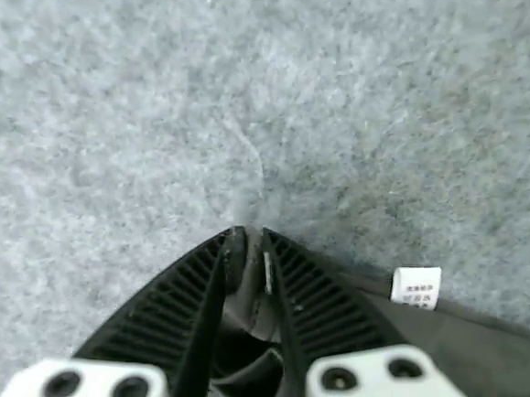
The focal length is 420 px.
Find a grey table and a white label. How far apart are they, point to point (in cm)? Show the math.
Grey table: at (260, 68), depth ≈ 11.1 cm
White label: at (415, 288), depth ≈ 13.9 cm
Offset in the image plane ≈ 8.4 cm
Depth offset = 13.9 - 11.1 = 2.8 cm
Distance = √(offset in the image plane² + depth offset²) = √(8.4² + 2.8²) = 8.9 cm
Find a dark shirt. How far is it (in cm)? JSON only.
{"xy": [479, 343], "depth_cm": 14.3}
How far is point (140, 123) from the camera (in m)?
0.115
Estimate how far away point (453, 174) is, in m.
0.125
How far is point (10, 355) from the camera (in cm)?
14.1
